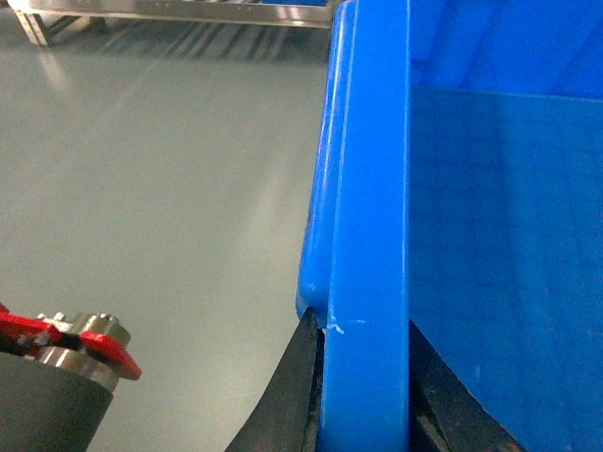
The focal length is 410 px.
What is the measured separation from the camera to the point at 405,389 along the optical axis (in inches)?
2.67

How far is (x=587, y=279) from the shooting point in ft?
0.783

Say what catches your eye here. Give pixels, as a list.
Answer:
- grey metal shelf (174, 9)

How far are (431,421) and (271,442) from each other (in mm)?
28

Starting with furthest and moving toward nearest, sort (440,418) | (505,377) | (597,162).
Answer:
(597,162), (505,377), (440,418)

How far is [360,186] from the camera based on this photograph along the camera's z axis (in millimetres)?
84

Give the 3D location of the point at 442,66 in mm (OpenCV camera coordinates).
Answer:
(98, -110, 282)

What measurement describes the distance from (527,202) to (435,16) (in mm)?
129

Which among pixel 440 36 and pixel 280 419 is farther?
pixel 440 36

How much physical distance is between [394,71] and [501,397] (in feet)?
0.628

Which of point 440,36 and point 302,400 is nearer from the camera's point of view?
point 302,400

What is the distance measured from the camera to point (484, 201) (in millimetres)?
260

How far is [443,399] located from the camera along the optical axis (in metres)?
0.068

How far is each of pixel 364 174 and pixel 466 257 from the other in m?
0.185

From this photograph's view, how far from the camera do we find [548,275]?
240 mm

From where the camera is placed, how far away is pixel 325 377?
0.068 metres

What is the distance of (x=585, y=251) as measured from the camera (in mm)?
245

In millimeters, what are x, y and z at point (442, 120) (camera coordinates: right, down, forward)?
(99, -74, 285)
